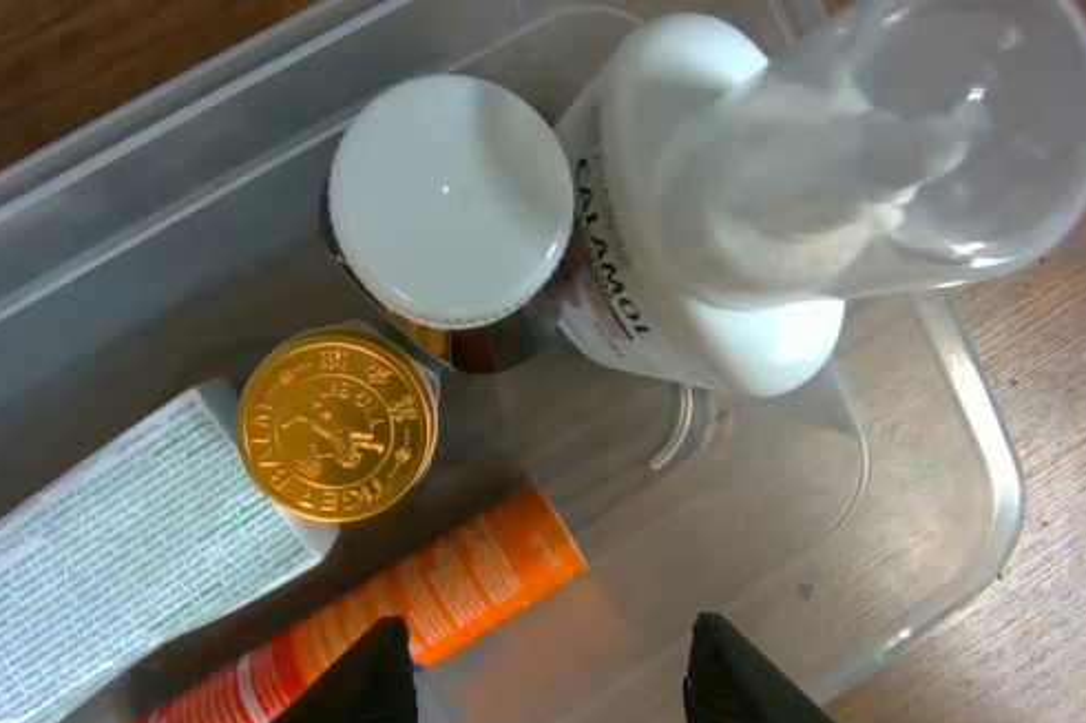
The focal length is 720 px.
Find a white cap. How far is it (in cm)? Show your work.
Pixel: (450, 175)
Endpoints: (362, 111), (538, 287)
Size in the image = sqrt((538 - 362)**2 + (287 - 111)**2) = 249 px
Physical size ~ 2.9 cm
Distance = focal length * physical size / size in the image = 720 * 2.9 / 249 = 8.4 cm
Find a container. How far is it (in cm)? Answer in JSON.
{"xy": [105, 279], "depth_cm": 18.6}
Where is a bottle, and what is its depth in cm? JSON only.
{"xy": [868, 166], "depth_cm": 7.1}
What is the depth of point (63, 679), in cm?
16.1
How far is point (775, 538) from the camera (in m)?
0.23
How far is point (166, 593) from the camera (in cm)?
16.3
